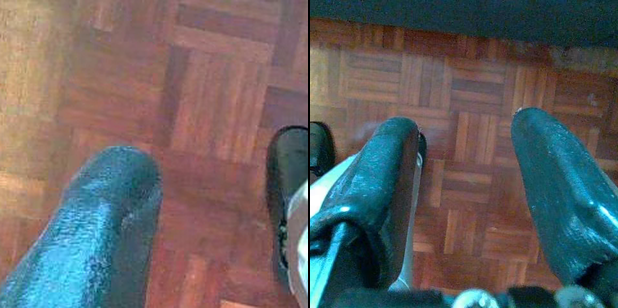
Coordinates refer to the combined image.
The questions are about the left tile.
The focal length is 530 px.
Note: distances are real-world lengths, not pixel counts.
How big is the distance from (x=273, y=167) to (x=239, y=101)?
92 millimetres

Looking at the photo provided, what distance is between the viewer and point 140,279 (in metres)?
0.087

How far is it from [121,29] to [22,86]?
0.151 m

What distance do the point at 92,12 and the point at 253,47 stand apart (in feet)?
0.674

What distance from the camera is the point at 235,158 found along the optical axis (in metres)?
0.658

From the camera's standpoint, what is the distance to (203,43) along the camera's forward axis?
64.1 centimetres

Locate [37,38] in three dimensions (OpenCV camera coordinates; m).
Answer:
(-0.146, -0.146, 0.696)

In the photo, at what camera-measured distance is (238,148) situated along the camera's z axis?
2.146 feet

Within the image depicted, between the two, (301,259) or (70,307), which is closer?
(70,307)

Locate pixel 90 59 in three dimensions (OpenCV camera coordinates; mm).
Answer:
(-78, -118, 679)

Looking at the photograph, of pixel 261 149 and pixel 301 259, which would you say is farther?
pixel 261 149

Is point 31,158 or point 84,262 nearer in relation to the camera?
point 84,262

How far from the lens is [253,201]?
65.8 centimetres

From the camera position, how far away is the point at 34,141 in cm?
71.4

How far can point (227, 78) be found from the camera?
0.640m

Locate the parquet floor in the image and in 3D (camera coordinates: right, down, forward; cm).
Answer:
(81, 29), at (-8.9, -15.6, 68.0)

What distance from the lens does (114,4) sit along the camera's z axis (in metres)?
0.659
